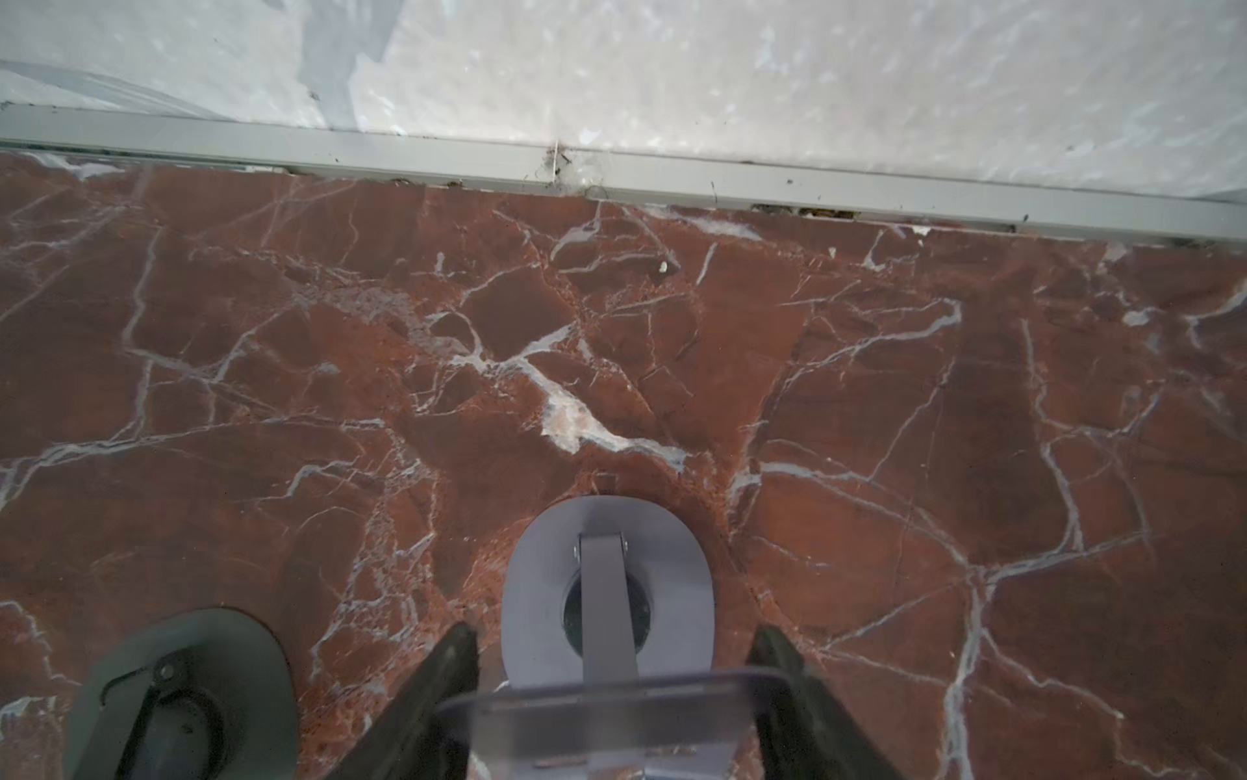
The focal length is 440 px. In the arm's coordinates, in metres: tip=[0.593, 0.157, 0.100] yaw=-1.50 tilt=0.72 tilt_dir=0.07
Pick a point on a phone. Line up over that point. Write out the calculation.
Phone: at (608, 722)
Going straight down, the gripper lands at: (602, 644)
Error right in the picture ≈ 0.001 m
Error up in the picture ≈ -0.006 m
Picture right, in the arm's axes = (cos(yaw), sin(yaw)) = (cos(-1.50), sin(-1.50)) = (0.071, -0.997)
Picture up, in the arm's axes = (-sin(yaw), cos(yaw)) = (0.997, 0.071)
Move = error right × picture right + error up × picture up = 0.001 × (0.071, -0.997) + (-0.006) × (0.997, 0.071) = (-0.006, -0.001) m
Target = tip + move = (0.593, 0.157) + (-0.006, -0.001) = (0.587, 0.156) m
Distance to move = √((-0.006)² + (-0.001)²) = 0.006 m
Already lined up (within 0.02 m)? 0.006 < 0.02, so yes
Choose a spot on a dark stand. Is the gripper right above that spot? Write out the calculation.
Dark stand: at (249, 675)
Going straight down, the gripper lands at: (602, 644)
Error right in the picture ≈ -0.135 m
Error up in the picture ≈ -0.029 m
Picture right, in the arm's axes = (cos(yaw), sin(yaw)) = (cos(-1.50), sin(-1.50)) = (0.071, -0.997)
Picture up, in the arm's axes = (-sin(yaw), cos(yaw)) = (0.997, 0.071)
Move = error right × picture right + error up × picture up = -0.135 × (0.071, -0.997) + (-0.029) × (0.997, 0.071) = (-0.038, 0.133) m
Target = tip + move = (0.593, 0.157) + (-0.038, 0.133) = (0.555, 0.290) m
Distance to move = √((-0.038)² + 0.133²) = 0.138 m
Lined up (within 0.02 m)? 0.138 ≥ 0.02, so no
